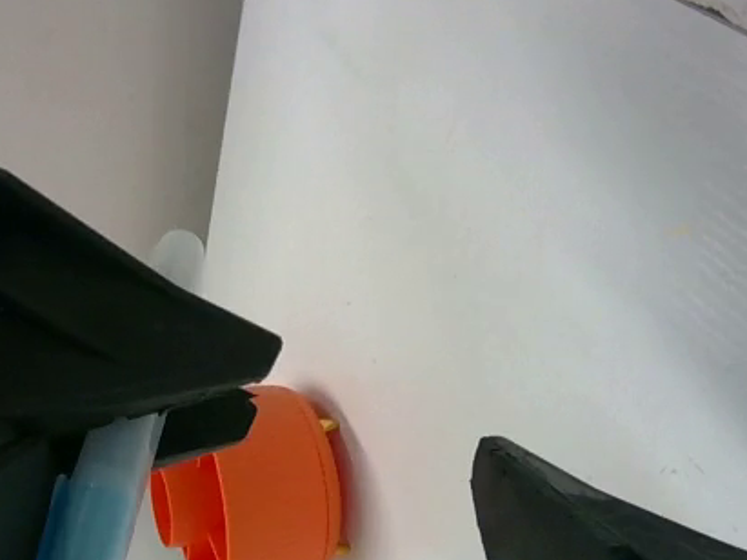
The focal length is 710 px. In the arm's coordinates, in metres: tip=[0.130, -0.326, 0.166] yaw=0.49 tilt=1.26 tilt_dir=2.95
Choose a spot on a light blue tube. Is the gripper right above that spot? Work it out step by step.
Light blue tube: at (97, 502)
Spot straight below the gripper: (258, 453)
Gap right in the picture ≈ -0.002 m
Gap up in the picture ≈ -0.007 m
Picture right, in the arm's axes = (cos(yaw), sin(yaw)) = (cos(0.49), sin(0.49)) = (0.882, 0.471)
Picture up, in the arm's axes = (-sin(yaw), cos(yaw)) = (-0.471, 0.882)
Move = gap right × picture right + gap up × picture up = -0.002 × (0.882, 0.471) + (-0.007) × (-0.471, 0.882) = (0.002, -0.007) m
Goal = tip + move = (0.130, -0.326) + (0.002, -0.007) = (0.132, -0.333) m
Length of the move = √(0.002² + (-0.007)²) = 0.007 m
Lined up (within 0.02 m)? 0.007 < 0.02, so yes
